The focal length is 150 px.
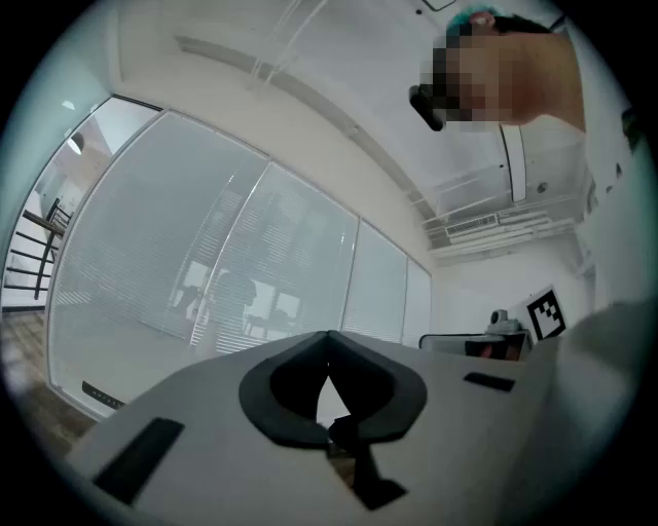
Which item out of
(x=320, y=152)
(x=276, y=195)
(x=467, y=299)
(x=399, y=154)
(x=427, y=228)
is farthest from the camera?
(x=427, y=228)

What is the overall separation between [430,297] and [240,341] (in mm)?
3071

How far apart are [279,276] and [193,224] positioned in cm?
66.3

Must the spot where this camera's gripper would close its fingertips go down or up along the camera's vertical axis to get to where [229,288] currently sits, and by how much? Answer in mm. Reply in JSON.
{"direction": "down", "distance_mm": 109}

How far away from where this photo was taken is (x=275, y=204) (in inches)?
44.25

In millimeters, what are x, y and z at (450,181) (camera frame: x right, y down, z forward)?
(1957, -1303, 1947)

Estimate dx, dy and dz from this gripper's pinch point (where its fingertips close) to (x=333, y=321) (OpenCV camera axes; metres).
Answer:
(0.032, 0.452, 1.166)

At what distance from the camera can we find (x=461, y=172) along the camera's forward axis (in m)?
1.751

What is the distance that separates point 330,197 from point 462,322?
123.46 inches

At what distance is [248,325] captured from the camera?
888mm

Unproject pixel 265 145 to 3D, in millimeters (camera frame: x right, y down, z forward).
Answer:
(-554, -1029, 1117)

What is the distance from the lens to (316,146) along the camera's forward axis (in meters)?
1.462

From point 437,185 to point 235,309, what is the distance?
3110 millimetres

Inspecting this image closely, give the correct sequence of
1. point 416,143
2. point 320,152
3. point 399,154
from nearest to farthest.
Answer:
point 320,152 < point 416,143 < point 399,154

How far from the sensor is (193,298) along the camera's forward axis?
72.2 cm

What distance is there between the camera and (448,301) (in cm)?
258.3

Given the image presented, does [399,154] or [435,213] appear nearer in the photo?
[399,154]

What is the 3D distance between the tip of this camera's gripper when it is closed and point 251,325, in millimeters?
1004

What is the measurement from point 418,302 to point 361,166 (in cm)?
224.5

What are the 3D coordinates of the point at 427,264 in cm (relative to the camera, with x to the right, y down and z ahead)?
(188.4, 4.6, 268.9)

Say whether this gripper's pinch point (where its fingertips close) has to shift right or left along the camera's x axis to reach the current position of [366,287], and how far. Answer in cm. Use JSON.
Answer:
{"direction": "right", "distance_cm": 38.1}

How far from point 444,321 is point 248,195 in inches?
142.08

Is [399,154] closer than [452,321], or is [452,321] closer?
[399,154]

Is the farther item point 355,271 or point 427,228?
point 427,228

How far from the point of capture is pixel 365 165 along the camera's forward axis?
1.951 meters

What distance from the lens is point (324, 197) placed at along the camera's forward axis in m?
1.429

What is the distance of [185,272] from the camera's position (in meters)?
0.713
